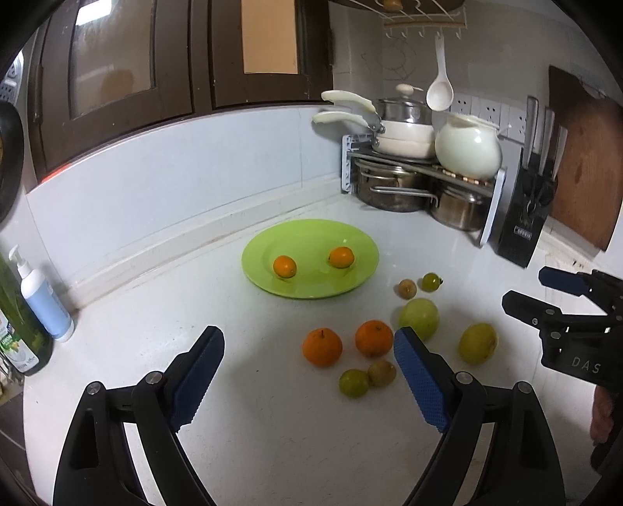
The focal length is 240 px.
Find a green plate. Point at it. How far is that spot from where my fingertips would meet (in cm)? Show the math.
Where the fingertips would meet: pixel (308, 326), depth ~ 13.1 cm
Green plate: pixel (308, 241), depth ~ 43.4 cm
Ahead = object depth - fingertip depth = 43.4 - 13.1 = 30.3 cm
Right of the fingertips ~ -0.1 cm
Down from the fingertips ~ -7.6 cm
Total distance = sqrt(ahead**2 + right**2 + down**2) = sqrt(30.3**2 + (-0.1)**2 + (-7.6)**2) = 31.2 cm
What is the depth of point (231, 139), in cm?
39.9
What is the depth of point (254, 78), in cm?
41.1
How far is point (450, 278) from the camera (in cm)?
34.2
